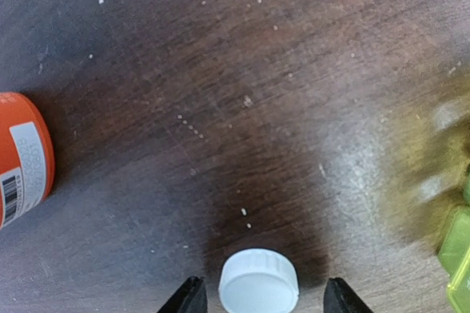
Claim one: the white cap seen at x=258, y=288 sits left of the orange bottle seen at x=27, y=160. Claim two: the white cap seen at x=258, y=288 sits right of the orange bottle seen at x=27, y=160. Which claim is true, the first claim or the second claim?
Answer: The second claim.
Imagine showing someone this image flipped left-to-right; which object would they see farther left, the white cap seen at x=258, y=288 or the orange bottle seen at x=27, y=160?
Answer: The white cap.
